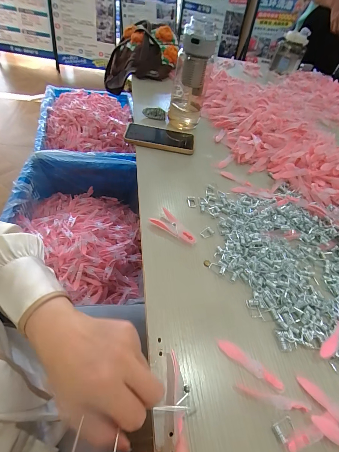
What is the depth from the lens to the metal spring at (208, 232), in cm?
38.6
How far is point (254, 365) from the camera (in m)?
0.269
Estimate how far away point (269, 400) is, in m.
0.245
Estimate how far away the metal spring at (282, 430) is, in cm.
23.8
